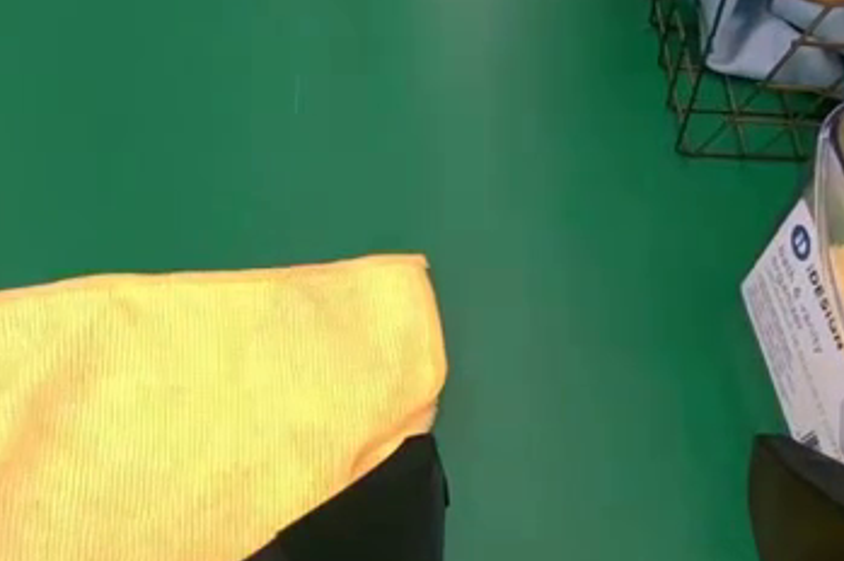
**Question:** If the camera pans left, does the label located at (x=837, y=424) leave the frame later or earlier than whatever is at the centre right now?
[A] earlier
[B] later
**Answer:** A

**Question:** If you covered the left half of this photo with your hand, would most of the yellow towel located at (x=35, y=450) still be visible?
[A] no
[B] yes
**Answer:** A

